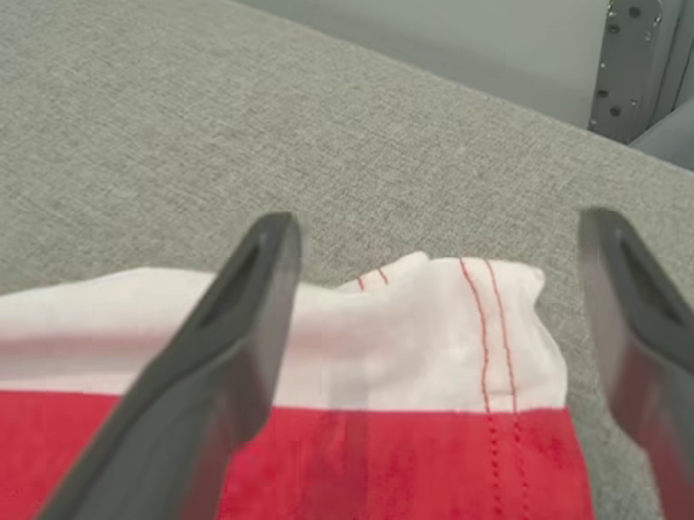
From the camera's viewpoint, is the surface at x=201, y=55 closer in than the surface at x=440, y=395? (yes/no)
No.
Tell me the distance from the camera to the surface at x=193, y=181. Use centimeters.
21.8 centimetres.
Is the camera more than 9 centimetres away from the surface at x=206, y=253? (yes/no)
Yes.
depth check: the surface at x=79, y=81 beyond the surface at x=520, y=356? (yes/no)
Yes.
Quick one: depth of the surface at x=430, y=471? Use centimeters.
14.7 centimetres.
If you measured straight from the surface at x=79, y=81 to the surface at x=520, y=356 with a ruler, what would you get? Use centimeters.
18.5 centimetres.
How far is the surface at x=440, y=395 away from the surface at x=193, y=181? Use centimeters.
10.5 centimetres.
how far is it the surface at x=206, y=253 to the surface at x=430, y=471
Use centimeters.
8.8 centimetres.
